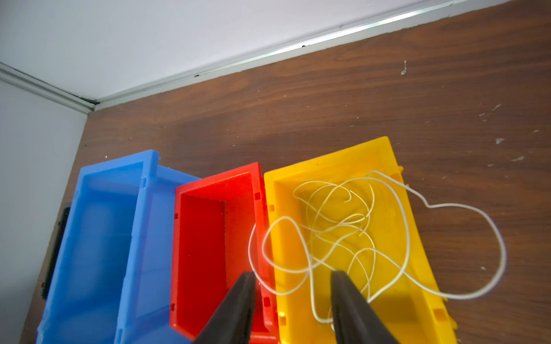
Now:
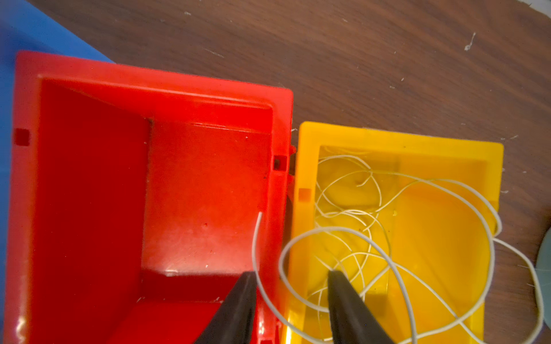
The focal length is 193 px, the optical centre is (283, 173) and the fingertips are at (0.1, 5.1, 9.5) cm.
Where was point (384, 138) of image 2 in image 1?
[305, 165]
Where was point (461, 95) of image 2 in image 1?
[416, 102]
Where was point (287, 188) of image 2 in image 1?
[265, 209]
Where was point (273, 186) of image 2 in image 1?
[256, 209]
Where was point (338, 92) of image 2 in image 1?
[315, 145]
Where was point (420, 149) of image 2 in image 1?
[330, 162]
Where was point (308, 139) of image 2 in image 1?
[267, 180]
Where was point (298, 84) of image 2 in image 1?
[290, 152]
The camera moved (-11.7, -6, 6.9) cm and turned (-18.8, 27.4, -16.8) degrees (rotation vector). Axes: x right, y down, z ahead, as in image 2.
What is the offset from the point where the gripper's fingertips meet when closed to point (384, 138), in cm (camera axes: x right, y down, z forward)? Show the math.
In image 1: (305, 165)
Lens distortion: small
With the camera's turn undone = (305, 165) rotated by (18.8, -27.4, 16.8) degrees = (220, 88)
Disparity in x = 220 - 384 = -164 px
Pixels from centre = 220 - 283 = -63 px
Depth = (focal length × move right - pixels from centre × move ahead) / disparity = (193 × (-11.7) - (-63) × 6.9) / (-164) = (-2258.1 - (-434.7)) / (-164) = -1823.4 / (-164) = 11.1 cm
Right of the camera ≈ 5.8 cm
Down from the camera ≈ -1.8 cm
From the fingertips = (right, down, depth) - fingertips = (5.8, -1.8, 11.1) - (0.1, 5.1, 9.5) = (5.7, -6.9, 1.6) cm
Between the fingers? no
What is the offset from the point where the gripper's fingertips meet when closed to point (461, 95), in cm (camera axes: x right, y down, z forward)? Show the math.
In image 1: (416, 102)
Lens distortion: small
With the camera's turn undone = (416, 102) rotated by (18.8, -27.4, 16.8) degrees = (339, 72)
Disparity in x = 339 - 461 = -122 px
Pixels from centre = 339 - 283 = 56 px
Depth = (focal length × move right - pixels from centre × move ahead) / disparity = (193 × (-11.7) - 56 × 6.9) / (-122) = (-2258.1 - 386.4) / (-122) = -2644.5 / (-122) = 21.7 cm
Right of the camera ≈ 20.0 cm
Down from the camera ≈ -8.2 cm
From the fingertips = (right, down, depth) - fingertips = (20.0, -8.2, 21.7) - (0.1, 5.1, 9.5) = (19.9, -13.3, 12.2) cm
Between the fingers? no
